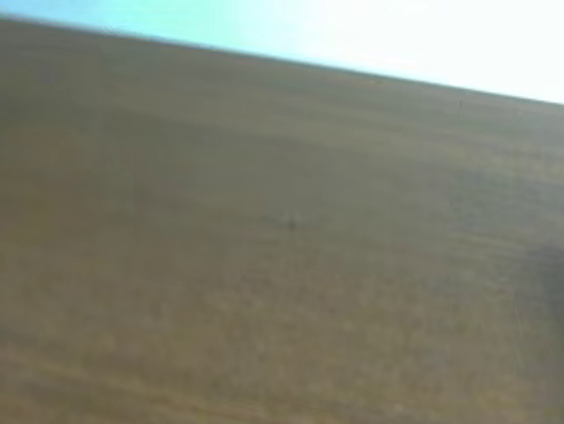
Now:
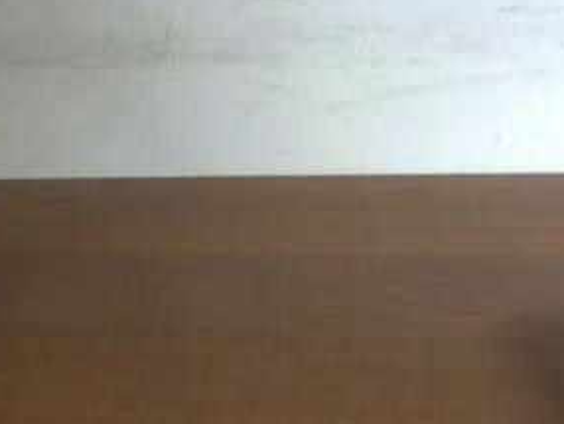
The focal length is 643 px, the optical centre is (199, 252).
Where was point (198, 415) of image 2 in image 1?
[199, 292]
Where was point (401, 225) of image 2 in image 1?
[436, 136]
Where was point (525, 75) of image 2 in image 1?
out of view
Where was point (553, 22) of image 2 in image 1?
out of view
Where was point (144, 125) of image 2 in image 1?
out of view
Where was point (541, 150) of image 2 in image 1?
out of view
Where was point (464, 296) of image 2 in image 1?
[493, 218]
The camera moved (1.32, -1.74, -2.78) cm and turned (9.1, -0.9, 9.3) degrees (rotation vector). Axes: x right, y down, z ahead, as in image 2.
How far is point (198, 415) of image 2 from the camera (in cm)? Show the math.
Match in image 1: (199, 292)
Lens distortion: small
Without the rotation = (199, 292) rotated by (-9.1, 0.9, -9.3) degrees = (224, 395)
Shift in x = 224 − 198 = 26 px
Pixels from centre = 224 − 199 = 25 px
Depth = (focal length × move right − pixels from centre × move ahead) / shift = (643 × 1.32 − 25 × (-2.78)) / 26 = (848.76 − (-69.5)) / 26 = 918.26 / 26 = 35.3 cm
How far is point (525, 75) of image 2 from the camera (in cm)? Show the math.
Match in image 1: out of view, so can't triangulate
Depth ≈ 54.9 cm
